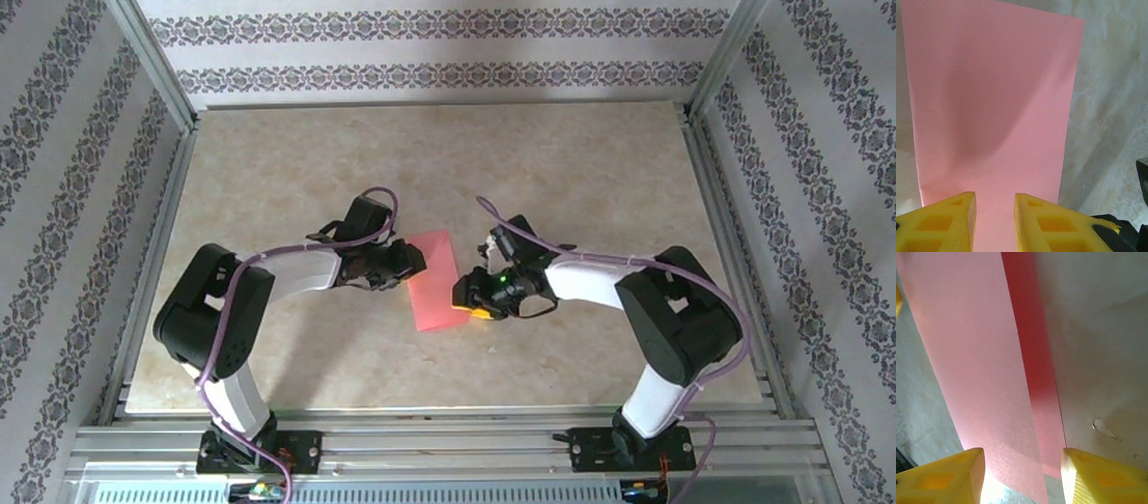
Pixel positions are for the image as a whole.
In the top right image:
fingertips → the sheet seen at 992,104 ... 2 inches
